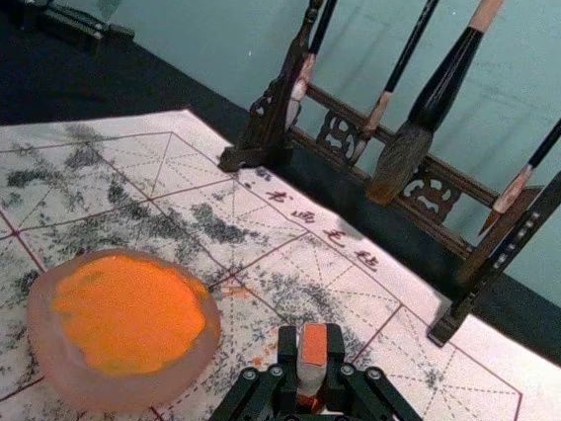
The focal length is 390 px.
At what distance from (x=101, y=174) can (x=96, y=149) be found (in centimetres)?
4.3

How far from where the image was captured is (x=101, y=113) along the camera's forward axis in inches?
16.32

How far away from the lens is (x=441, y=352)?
281mm

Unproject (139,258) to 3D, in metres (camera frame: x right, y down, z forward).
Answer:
(-0.087, 0.030, 0.241)

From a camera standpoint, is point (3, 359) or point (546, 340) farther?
point (546, 340)

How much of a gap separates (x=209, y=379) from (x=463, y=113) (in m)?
0.359

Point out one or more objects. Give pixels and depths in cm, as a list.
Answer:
- block (312,356): 14.6 cm

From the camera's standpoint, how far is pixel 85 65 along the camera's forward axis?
50.5 centimetres

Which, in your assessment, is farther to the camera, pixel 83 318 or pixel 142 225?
pixel 142 225

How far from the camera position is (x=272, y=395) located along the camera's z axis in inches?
5.29

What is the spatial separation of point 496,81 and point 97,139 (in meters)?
0.392

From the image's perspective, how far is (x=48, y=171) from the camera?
30.9 centimetres

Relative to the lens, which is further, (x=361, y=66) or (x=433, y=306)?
(x=361, y=66)

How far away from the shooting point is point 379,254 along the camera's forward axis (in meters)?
0.361

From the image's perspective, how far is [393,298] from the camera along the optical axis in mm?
312

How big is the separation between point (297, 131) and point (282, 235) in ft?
0.375

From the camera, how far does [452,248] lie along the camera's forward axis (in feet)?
1.011

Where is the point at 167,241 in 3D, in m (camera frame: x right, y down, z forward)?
(-0.083, 0.023, 0.287)
